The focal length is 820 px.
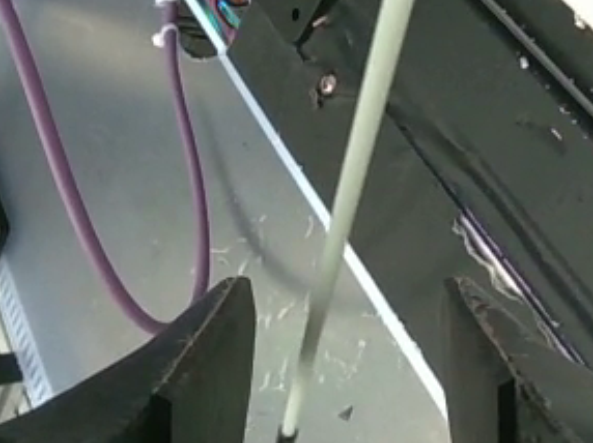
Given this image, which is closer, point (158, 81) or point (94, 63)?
point (158, 81)

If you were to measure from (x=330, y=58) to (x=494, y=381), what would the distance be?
0.996 ft

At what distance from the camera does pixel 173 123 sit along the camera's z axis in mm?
502

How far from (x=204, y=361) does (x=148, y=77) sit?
0.442 metres

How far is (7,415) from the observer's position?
28.84 inches

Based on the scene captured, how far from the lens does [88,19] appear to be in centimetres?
59.0

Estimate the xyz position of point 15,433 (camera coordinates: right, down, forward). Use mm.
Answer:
(-27, 21, 81)

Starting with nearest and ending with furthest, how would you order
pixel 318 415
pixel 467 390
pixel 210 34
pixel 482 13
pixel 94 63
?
pixel 467 390 < pixel 482 13 < pixel 318 415 < pixel 210 34 < pixel 94 63

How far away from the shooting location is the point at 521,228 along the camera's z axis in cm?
30.4

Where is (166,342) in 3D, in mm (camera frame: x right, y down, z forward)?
(-17, 16, 111)

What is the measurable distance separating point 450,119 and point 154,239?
25.2 cm

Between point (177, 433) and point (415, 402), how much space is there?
0.276 meters

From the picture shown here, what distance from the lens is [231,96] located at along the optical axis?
45.5cm

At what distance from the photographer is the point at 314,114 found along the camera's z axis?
15.44 inches

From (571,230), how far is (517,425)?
21.9cm

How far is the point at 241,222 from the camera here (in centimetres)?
44.8

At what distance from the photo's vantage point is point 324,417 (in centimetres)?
39.7

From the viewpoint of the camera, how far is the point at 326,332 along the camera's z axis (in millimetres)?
394

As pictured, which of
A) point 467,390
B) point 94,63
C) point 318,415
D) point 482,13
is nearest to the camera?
point 467,390

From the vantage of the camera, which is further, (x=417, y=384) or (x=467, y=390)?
(x=417, y=384)

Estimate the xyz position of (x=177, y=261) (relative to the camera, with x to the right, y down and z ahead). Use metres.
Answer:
(-0.072, 0.024, 0.502)

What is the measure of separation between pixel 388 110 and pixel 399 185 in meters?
0.034
